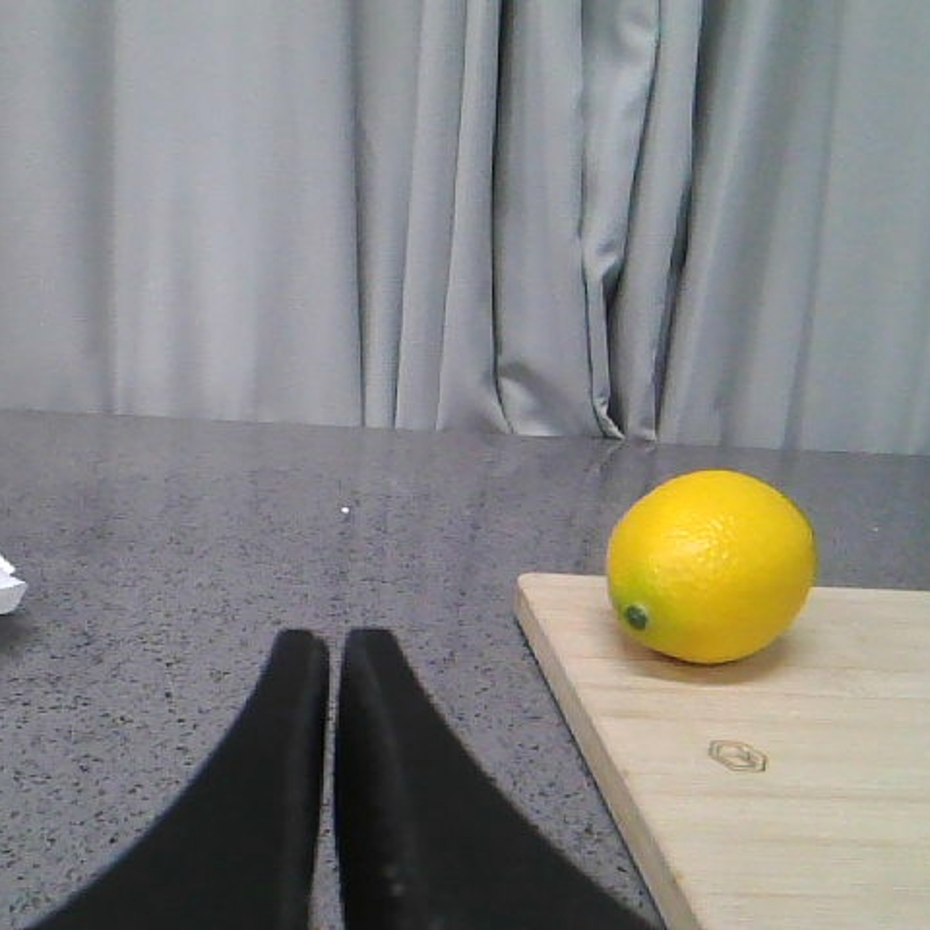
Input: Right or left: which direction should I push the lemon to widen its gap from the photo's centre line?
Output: right
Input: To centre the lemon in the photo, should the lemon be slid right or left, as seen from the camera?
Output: left
